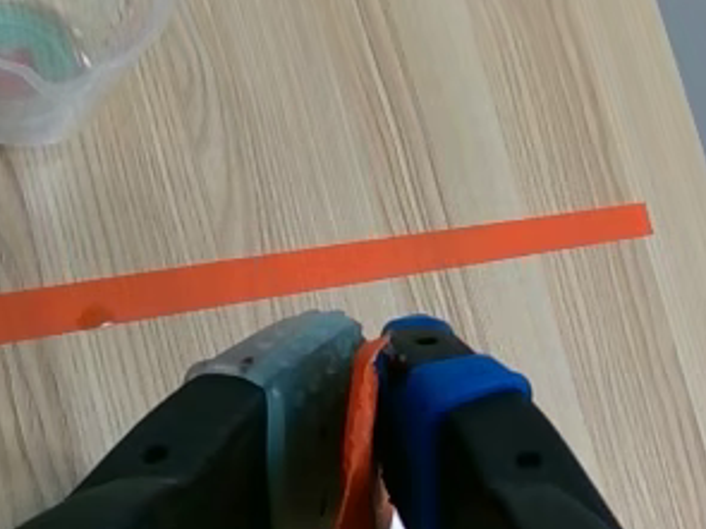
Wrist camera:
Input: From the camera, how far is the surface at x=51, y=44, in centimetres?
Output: 42.2
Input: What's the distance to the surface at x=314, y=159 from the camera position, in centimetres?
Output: 46.0
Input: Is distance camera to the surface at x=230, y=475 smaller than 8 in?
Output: Yes
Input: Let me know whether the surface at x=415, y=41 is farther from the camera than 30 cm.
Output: Yes
